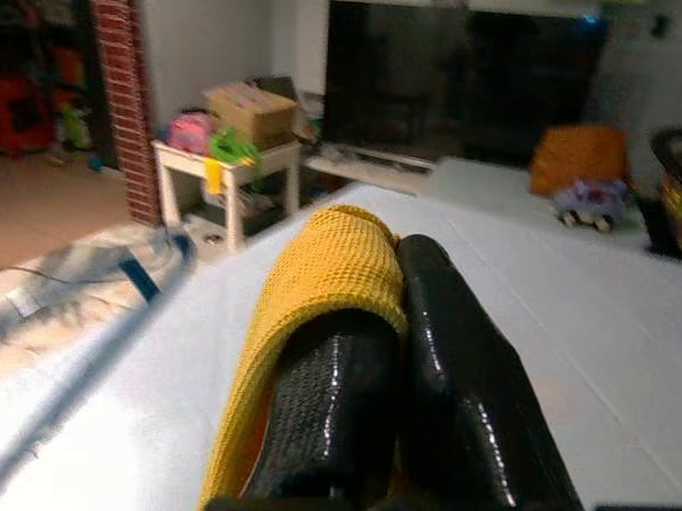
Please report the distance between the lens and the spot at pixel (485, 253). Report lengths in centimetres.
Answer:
65.2 cm
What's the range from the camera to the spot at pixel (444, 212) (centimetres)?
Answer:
79.1 cm
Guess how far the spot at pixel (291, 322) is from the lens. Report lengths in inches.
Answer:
2.4 in
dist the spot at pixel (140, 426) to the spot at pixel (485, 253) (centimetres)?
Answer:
48.2 cm
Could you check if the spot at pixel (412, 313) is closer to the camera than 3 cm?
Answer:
nope
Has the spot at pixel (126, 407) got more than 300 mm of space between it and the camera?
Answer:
yep
